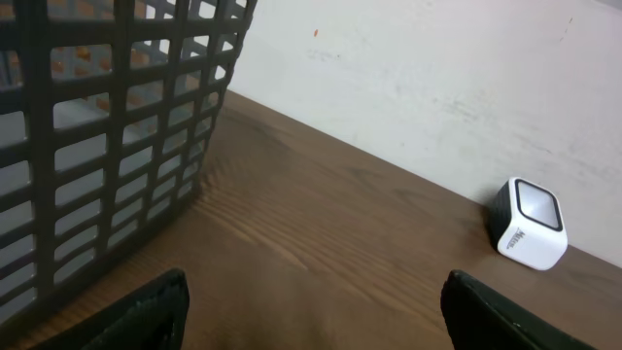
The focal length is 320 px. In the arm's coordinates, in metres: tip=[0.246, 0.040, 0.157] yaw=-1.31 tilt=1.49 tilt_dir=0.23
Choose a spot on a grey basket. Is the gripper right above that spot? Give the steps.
Grey basket: pixel (118, 66)
Spot straight below the gripper: below the picture
Offset right in the picture: about -0.097 m
Offset up in the picture: about 0.079 m
Picture right, in the arm's axes = (cos(yaw), sin(yaw)) = (cos(-1.31), sin(-1.31)) = (0.258, -0.966)
Picture up, in the arm's axes = (-sin(yaw), cos(yaw)) = (0.966, 0.258)
Move = offset right * picture right + offset up * picture up = -0.097 * (0.258, -0.966) + 0.079 * (0.966, 0.258) = (0.051, 0.114) m
Goal = tip + move = (0.246, 0.040) + (0.051, 0.114) = (0.297, 0.154) m
Distance to move = sqrt(0.051^2 + 0.114^2) = 0.125 m
Lined up (within 0.02 m)? 0.125 >= 0.02, so no
